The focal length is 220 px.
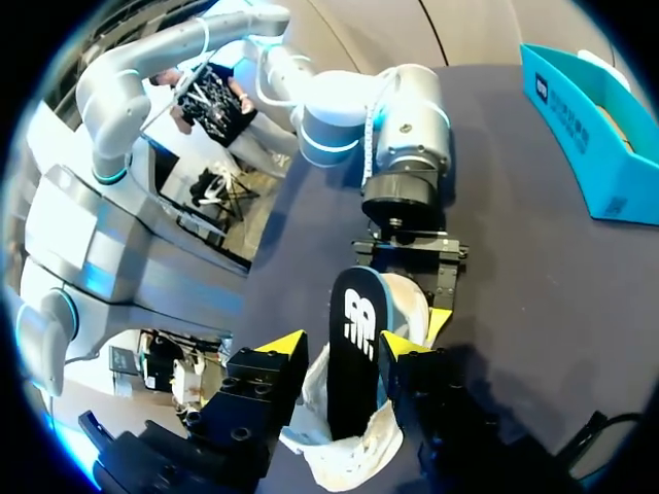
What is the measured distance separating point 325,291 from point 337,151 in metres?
0.220

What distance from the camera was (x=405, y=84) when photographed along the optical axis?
0.719 feet

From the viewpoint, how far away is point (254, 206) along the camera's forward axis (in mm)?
2129

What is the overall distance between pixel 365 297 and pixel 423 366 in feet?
0.284

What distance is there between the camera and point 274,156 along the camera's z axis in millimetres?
1540

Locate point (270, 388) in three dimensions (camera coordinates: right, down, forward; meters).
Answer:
(-0.028, 0.052, 0.068)

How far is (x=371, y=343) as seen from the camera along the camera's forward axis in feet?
0.524

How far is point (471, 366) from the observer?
19.2 cm

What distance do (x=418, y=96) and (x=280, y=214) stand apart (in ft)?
1.218

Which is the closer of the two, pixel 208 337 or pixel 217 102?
pixel 208 337

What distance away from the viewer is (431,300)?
0.222 metres

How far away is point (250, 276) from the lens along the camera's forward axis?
1.447 ft

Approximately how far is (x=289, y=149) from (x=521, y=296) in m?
1.755

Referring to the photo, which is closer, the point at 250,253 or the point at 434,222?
the point at 434,222

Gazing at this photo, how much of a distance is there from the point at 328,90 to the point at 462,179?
235 millimetres

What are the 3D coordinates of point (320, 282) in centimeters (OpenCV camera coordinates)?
(-3.7, 4.7, 34.3)

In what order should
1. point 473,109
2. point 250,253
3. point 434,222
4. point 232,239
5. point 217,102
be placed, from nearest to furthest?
point 434,222
point 473,109
point 217,102
point 250,253
point 232,239

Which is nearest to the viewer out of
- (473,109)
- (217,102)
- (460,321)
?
(460,321)

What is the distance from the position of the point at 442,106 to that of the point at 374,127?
0.102 metres

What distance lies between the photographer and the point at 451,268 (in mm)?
204

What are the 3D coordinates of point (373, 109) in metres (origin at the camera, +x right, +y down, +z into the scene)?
(0.037, -0.181, 0.228)

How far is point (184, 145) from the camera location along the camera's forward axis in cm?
184.4

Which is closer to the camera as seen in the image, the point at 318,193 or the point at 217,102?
the point at 318,193
